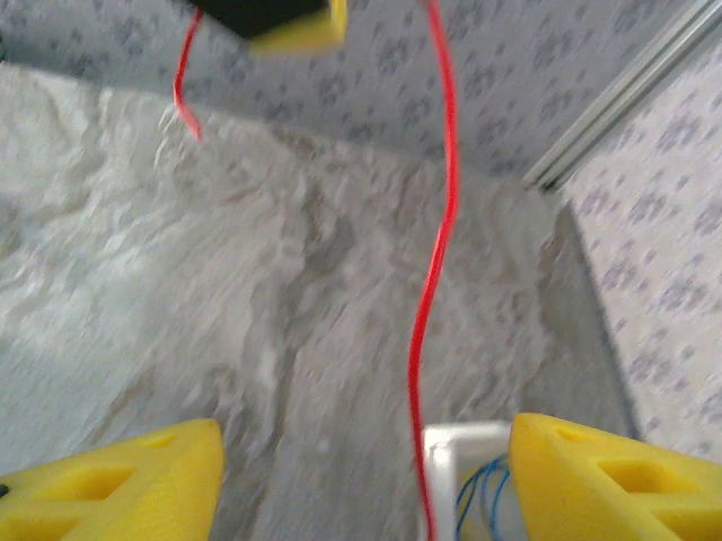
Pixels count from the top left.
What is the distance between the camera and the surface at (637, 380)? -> 49.8 centimetres
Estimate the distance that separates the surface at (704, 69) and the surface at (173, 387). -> 62.9 centimetres
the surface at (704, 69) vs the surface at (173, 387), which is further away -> the surface at (704, 69)
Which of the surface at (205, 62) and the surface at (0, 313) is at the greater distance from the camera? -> the surface at (205, 62)
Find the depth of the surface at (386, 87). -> 55.4 centimetres
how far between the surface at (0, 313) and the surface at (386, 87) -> 46.3 centimetres
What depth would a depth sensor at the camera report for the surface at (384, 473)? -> 37.6 centimetres
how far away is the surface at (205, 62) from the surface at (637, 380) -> 62.6 centimetres
